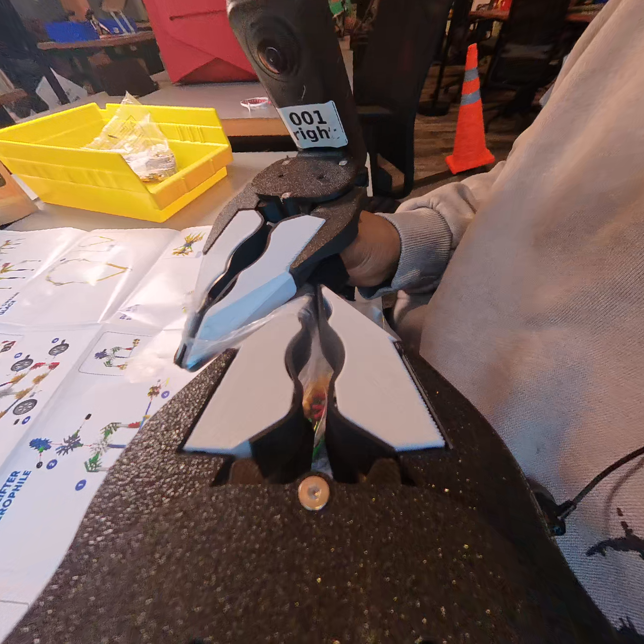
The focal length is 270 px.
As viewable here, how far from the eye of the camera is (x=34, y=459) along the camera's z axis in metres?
0.20

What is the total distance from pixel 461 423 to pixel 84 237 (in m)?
0.52

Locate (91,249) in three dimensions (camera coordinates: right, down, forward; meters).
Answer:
(-0.318, -0.100, 0.372)

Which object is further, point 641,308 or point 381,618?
point 641,308

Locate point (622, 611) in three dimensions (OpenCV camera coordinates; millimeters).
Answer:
(106, 102, 95)

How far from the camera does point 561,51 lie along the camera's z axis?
2.30 metres

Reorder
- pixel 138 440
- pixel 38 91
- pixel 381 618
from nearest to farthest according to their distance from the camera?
pixel 381 618 < pixel 138 440 < pixel 38 91

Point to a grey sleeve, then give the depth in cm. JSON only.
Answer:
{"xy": [425, 237], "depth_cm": 22.8}

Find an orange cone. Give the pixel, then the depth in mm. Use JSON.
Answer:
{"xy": [470, 111], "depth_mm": 1870}

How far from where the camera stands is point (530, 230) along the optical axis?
15.8cm

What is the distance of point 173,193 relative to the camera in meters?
0.40

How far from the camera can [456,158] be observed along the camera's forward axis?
2.09 metres

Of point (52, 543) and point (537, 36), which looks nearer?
point (52, 543)

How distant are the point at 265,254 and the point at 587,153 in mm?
174

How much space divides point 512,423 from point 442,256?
151 mm

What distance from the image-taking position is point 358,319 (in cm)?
11.0

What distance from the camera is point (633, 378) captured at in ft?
0.36

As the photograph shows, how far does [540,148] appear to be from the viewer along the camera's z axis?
164 mm

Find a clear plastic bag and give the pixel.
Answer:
(315, 394)

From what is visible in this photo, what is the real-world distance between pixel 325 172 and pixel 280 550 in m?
0.18
